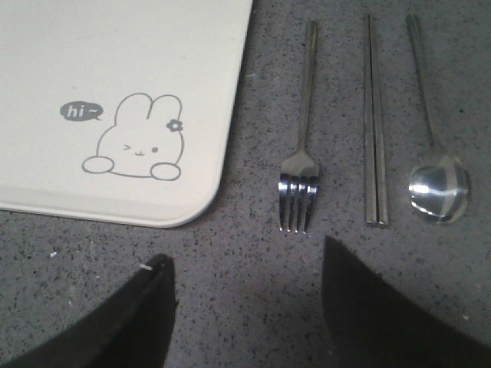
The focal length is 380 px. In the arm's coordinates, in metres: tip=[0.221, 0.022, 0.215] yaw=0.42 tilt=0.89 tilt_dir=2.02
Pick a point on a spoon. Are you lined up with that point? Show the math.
Spoon: pixel (439, 179)
Spot straight below the gripper: (259, 331)
Error right in the image ≈ 0.117 m
Error up in the image ≈ 0.087 m
Image right, in the arm's axes = (cos(yaw), sin(yaw)) = (cos(0.42), sin(0.42)) = (0.913, 0.408)
Image up, in the arm's axes = (-sin(yaw), cos(yaw)) = (-0.408, 0.913)
Move = error right · image right + error up · image up = 0.117 · (0.913, 0.408) + 0.087 · (-0.408, 0.913) = (0.071, 0.127) m
Target = tip + move = (0.221, 0.022) + (0.071, 0.127) = (0.292, 0.149) m
Length of the move = √(0.071² + 0.127²) = 0.145 m
Lined up (within 0.02 m)? 0.145 ≥ 0.02, so no
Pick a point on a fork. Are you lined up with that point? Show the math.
Fork: pixel (299, 174)
Spot straight below the gripper: (259, 331)
Error right in the image ≈ 0.029 m
Error up in the image ≈ 0.090 m
Image right, in the arm's axes = (cos(yaw), sin(yaw)) = (cos(0.42), sin(0.42)) = (0.913, 0.408)
Image up, in the arm's axes = (-sin(yaw), cos(yaw)) = (-0.408, 0.913)
Move = error right · image right + error up · image up = 0.029 · (0.913, 0.408) + 0.090 · (-0.408, 0.913) = (-0.010, 0.094) m
Target = tip + move = (0.221, 0.022) + (-0.010, 0.094) = (0.211, 0.116) m
Length of the move = √((-0.010)² + 0.094²) = 0.095 m
Lined up (within 0.02 m)? 0.095 ≥ 0.02, so no
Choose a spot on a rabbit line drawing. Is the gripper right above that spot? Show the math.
Rabbit line drawing: pixel (142, 146)
Spot straight below the gripper: (259, 331)
Error right in the image ≈ -0.078 m
Error up in the image ≈ 0.120 m
Image right, in the arm's axes = (cos(yaw), sin(yaw)) = (cos(0.42), sin(0.42)) = (0.913, 0.408)
Image up, in the arm's axes = (-sin(yaw), cos(yaw)) = (-0.408, 0.913)
Move = error right · image right + error up · image up = -0.078 · (0.913, 0.408) + 0.120 · (-0.408, 0.913) = (-0.120, 0.078) m
Target = tip + move = (0.221, 0.022) + (-0.120, 0.078) = (0.101, 0.100) m
Length of the move = √((-0.120)² + 0.078²) = 0.143 m
Lined up (within 0.02 m)? 0.143 ≥ 0.02, so no
